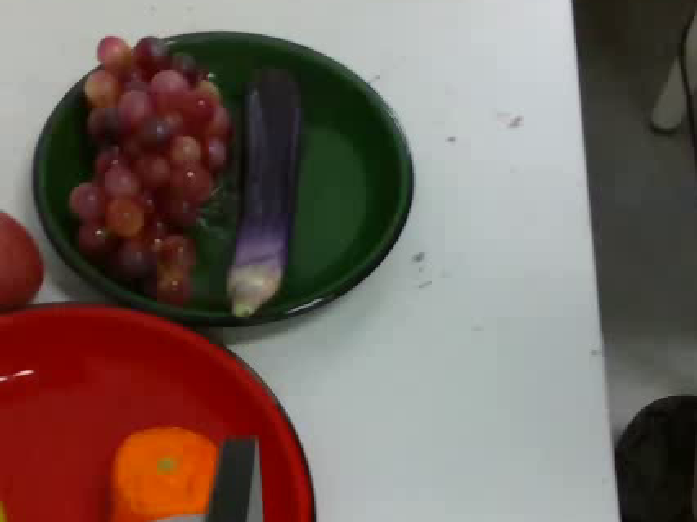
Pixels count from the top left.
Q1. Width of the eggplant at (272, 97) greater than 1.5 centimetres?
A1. yes

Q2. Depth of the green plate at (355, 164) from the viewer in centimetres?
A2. 61.8

